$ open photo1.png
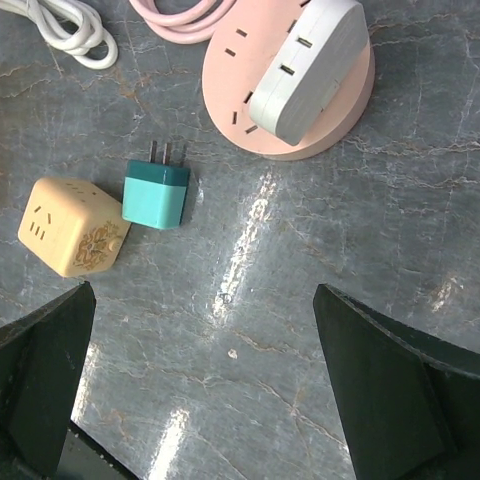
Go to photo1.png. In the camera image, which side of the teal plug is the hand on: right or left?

right

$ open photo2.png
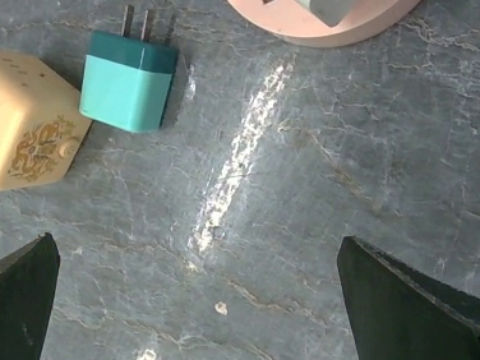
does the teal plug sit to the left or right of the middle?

left

